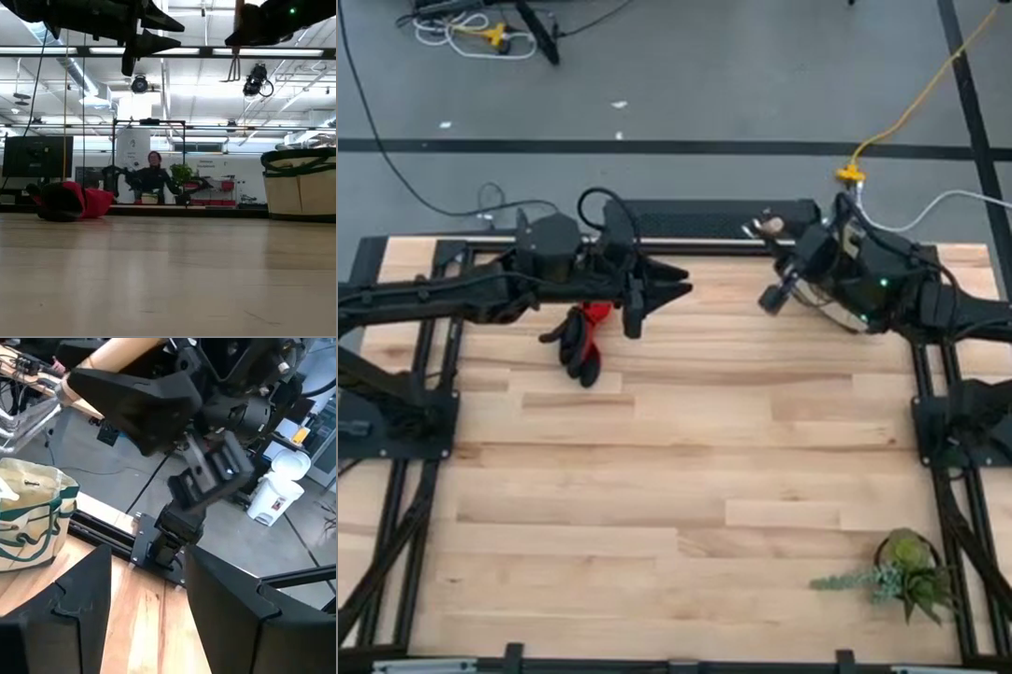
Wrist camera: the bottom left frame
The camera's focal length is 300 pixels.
Prompt: Which of the point at (x=2, y=509) and the point at (x=244, y=565) is at the front, depth-wise? Answer in a sentence.
Response: Of the point at (x=2, y=509) and the point at (x=244, y=565), the lower depth value goes to the point at (x=2, y=509).

Prompt: How distant is the point at (x=209, y=440) from the point at (x=244, y=565) (meters)? Answer in a sentence.
Response: The vector from the point at (x=244, y=565) to the point at (x=209, y=440) has a length of 2.776 meters.

Prompt: Okay, how far behind the point at (x=84, y=585) does the point at (x=192, y=444) sit (meters)? Answer in a sentence.
Response: The extra depth of the point at (x=192, y=444) over the point at (x=84, y=585) is 0.144 meters.

Prompt: How far does the point at (x=117, y=465) lie from the point of view of this shot (meters)? Answer in a sentence.
Response: The camera is separated from the point at (x=117, y=465) by 3.387 meters.

Prompt: What's the distance to the point at (x=209, y=440) from the camera position (meters)? Answer in a sentence.
Response: The range from the camera to the point at (x=209, y=440) is 0.211 meters.

